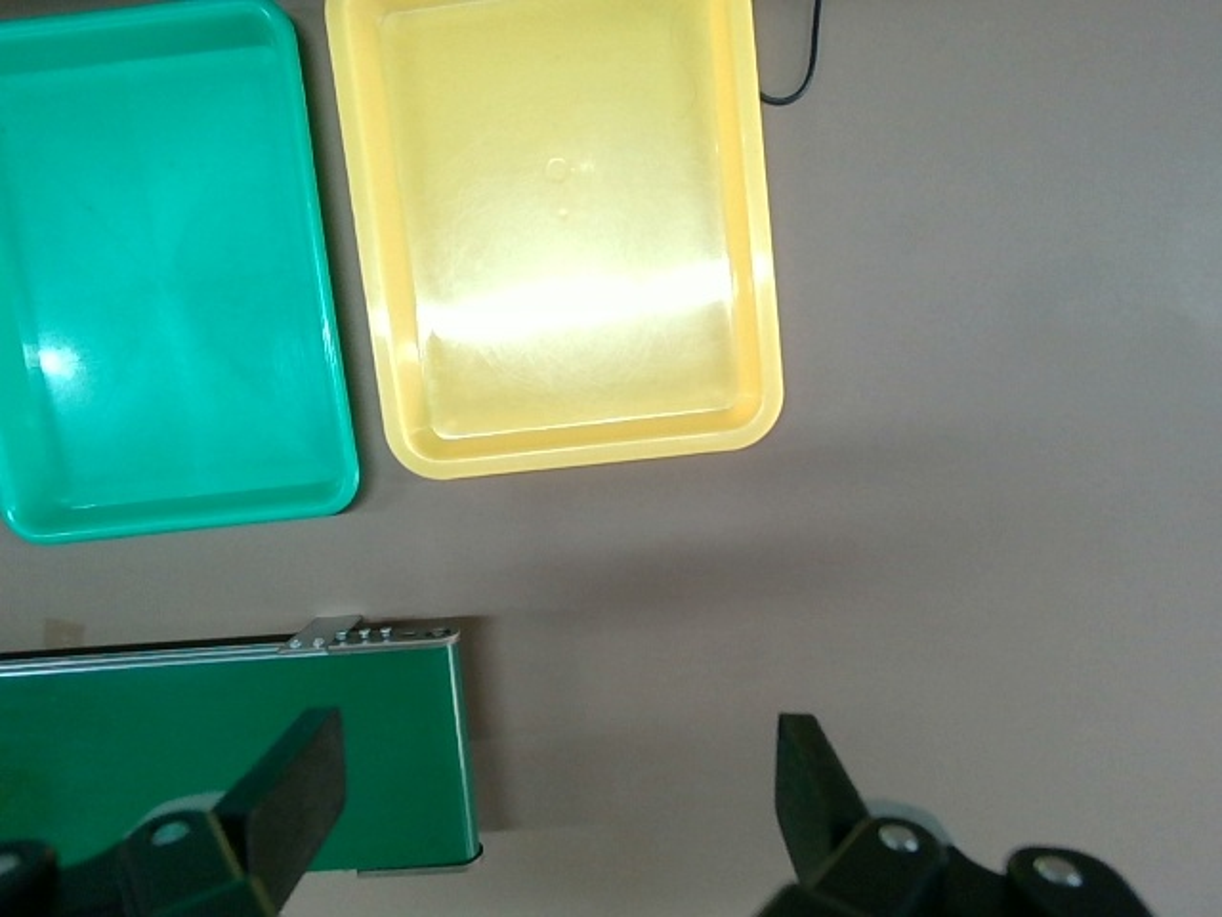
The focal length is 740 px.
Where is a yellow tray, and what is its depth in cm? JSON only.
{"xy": [558, 153], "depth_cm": 49.3}
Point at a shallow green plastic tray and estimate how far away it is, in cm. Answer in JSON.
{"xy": [176, 400], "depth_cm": 51.8}
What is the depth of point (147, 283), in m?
0.508
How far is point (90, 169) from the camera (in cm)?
49.9
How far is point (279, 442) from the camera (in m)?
0.520
